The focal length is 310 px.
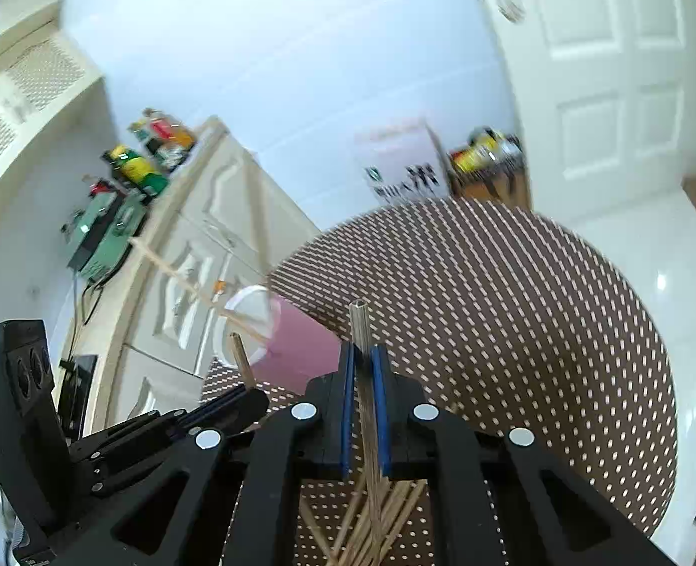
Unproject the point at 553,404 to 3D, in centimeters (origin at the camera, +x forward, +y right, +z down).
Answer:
(18.6, 15.7, 9.6)

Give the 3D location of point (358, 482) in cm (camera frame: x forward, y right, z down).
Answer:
(23.2, 0.7, 17.7)

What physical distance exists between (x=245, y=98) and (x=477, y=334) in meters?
0.93

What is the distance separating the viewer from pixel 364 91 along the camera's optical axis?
2.514ft

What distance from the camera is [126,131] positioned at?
33.30 inches

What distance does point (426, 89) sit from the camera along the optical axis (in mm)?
739

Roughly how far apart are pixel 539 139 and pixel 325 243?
62.4 cm

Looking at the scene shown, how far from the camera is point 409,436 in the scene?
0.07 metres

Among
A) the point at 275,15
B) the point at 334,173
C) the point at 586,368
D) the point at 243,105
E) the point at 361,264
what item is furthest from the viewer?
the point at 334,173

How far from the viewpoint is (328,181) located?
3.555ft

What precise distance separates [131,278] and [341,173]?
2.511 ft

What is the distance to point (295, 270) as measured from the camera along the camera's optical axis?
1.352 feet

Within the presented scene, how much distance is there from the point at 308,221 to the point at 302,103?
1.791ft

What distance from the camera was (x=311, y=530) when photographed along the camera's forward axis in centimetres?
22.1

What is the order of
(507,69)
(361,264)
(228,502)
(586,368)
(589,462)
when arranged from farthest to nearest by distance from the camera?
(507,69)
(361,264)
(586,368)
(589,462)
(228,502)

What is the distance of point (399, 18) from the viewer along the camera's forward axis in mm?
559

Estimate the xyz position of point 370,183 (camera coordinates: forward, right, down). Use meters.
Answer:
(0.894, 0.067, -0.301)

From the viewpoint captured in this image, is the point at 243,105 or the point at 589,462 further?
the point at 243,105

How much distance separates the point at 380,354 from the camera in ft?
0.38

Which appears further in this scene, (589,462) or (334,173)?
(334,173)

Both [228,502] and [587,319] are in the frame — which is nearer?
[228,502]

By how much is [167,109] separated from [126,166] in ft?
0.87

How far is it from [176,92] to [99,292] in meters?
0.68
